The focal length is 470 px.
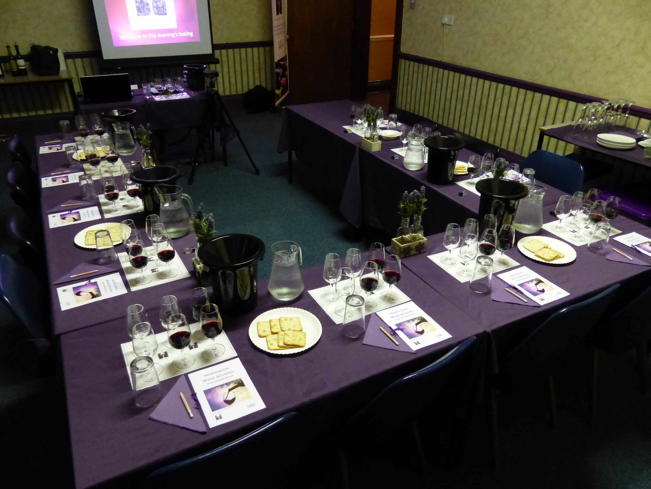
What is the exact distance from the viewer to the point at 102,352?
5.00 ft

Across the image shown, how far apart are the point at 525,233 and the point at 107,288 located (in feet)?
6.19

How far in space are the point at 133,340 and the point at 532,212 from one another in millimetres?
1803

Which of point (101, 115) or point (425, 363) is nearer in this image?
point (425, 363)

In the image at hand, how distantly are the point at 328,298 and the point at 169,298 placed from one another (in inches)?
23.1

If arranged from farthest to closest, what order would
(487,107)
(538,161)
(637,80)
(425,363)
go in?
(487,107)
(637,80)
(538,161)
(425,363)

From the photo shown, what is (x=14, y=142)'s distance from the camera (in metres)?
3.27

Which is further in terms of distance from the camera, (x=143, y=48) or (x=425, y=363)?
(x=143, y=48)

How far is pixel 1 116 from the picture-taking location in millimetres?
6000

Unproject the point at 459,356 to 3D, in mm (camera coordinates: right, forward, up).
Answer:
(420, 1457, -351)

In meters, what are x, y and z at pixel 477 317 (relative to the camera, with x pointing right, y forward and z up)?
(0.56, 1.71, -0.27)

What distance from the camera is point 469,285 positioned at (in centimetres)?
188

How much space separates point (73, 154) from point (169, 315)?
2.15 meters

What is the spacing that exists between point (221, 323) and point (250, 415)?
36 centimetres

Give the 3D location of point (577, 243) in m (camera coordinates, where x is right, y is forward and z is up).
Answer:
(1.18, 2.18, 0.00)

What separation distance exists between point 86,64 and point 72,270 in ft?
17.9

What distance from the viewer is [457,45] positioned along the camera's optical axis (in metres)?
5.31

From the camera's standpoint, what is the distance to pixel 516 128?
4879 millimetres

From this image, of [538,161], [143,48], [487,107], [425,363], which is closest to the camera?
[425,363]

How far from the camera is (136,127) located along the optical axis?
14.5 feet

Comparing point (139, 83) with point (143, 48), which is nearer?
point (139, 83)

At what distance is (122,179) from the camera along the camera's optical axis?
2.79 meters

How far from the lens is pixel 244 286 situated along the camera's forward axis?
1.63 metres
